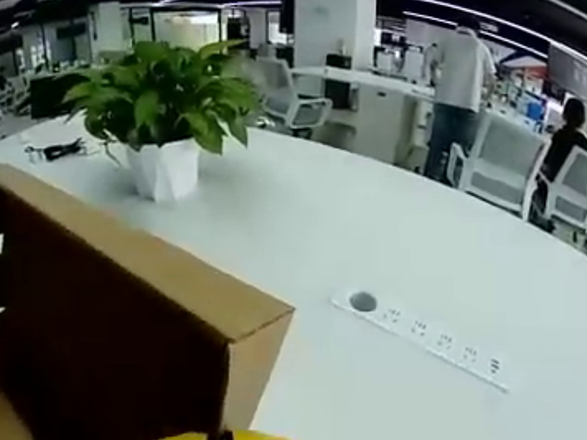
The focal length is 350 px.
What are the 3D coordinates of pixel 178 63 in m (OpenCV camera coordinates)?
(-0.187, -0.289, 0.557)

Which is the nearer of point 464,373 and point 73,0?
point 464,373

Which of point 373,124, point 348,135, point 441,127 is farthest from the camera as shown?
point 348,135

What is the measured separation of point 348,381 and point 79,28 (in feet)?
24.459

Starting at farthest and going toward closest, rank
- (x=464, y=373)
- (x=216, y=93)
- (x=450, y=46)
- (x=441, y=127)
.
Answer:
(x=441, y=127), (x=450, y=46), (x=216, y=93), (x=464, y=373)

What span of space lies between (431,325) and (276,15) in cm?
653.6

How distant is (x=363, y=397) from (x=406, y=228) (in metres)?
0.398

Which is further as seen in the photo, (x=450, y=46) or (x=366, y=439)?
(x=450, y=46)

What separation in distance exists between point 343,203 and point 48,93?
8.847ft

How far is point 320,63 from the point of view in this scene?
529.6 cm

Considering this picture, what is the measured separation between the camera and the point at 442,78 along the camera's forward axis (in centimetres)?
232.7

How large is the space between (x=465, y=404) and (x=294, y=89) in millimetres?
2694

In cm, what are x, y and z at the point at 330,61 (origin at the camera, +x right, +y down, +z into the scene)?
(68.3, -251.3, 512.0)

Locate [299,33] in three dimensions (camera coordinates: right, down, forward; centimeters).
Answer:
(24.4, -310.3, 521.1)

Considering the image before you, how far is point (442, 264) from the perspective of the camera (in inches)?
22.60

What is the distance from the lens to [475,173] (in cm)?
184.9

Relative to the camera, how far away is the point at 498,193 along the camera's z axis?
179.1cm

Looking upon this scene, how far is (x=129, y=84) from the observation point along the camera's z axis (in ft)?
1.732

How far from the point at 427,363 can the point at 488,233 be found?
17.69 inches

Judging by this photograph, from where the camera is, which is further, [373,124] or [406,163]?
[406,163]

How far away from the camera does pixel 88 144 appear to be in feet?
3.207

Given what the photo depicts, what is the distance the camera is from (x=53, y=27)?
15.609 ft

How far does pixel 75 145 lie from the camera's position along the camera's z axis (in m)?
0.915
